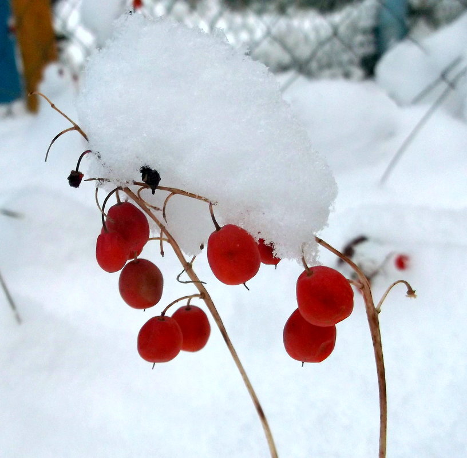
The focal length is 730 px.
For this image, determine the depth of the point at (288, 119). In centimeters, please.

12cm

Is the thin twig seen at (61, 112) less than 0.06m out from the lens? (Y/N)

N

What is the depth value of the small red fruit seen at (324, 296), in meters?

0.11m

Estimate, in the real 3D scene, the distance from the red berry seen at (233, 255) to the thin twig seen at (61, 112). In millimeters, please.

35mm

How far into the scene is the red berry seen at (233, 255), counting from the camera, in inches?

4in

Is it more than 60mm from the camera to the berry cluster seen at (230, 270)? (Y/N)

Y

